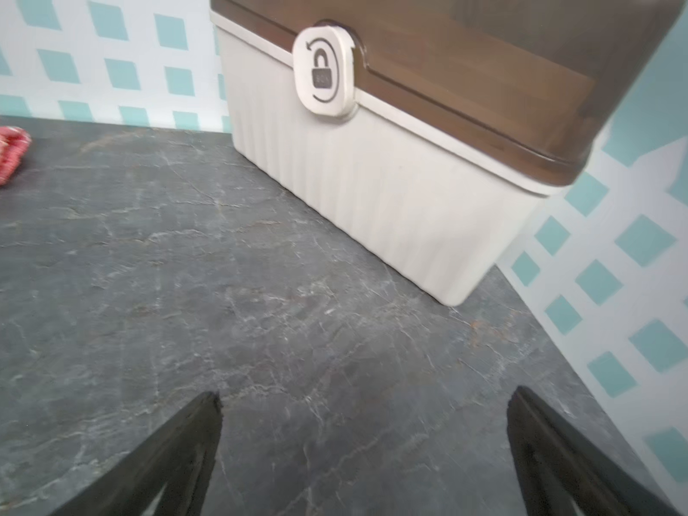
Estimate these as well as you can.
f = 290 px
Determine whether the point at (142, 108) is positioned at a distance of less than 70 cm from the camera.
yes
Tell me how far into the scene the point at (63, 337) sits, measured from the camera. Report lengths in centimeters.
It's about 19.1 cm away.
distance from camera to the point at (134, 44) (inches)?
I'd estimate 14.2 in.
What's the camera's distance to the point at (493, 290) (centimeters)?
The depth is 28.5 cm.
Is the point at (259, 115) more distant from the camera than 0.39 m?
no
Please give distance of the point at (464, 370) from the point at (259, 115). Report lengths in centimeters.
approx 29.1 cm
